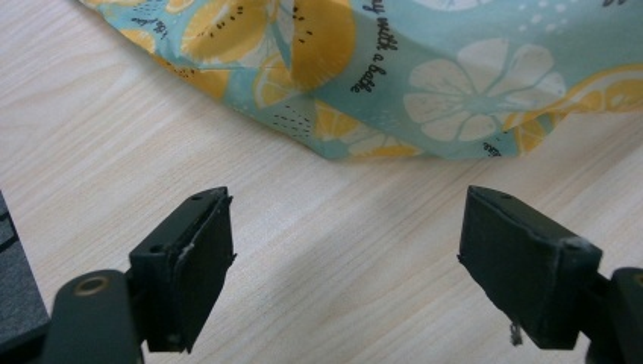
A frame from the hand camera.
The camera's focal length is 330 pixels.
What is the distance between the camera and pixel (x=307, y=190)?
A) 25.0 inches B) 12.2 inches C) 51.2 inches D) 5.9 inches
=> D
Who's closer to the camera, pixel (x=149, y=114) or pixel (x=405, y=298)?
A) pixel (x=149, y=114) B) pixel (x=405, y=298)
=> B
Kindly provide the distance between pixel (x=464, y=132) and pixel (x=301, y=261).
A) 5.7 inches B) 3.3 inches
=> B
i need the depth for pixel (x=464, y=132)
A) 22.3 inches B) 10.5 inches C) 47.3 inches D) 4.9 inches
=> D
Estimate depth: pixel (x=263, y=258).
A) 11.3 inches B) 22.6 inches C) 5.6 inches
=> C
